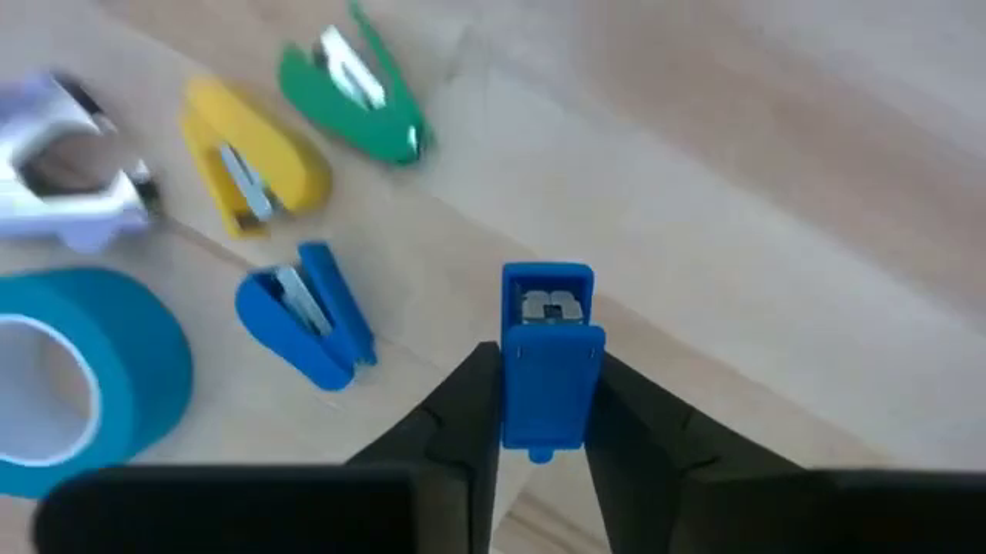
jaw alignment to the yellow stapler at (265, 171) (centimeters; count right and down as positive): [-6.9, -3.7]
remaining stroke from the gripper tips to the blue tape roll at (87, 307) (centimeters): 2.2
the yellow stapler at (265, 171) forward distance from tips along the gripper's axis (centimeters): 3.2
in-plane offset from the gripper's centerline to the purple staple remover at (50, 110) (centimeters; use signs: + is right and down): [-12.8, -5.2]
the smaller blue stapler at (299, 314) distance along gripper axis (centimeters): 2.6
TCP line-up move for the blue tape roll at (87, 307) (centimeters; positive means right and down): [-11.6, -0.4]
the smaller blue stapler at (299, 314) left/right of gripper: left
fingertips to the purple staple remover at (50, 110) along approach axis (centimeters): 4.2
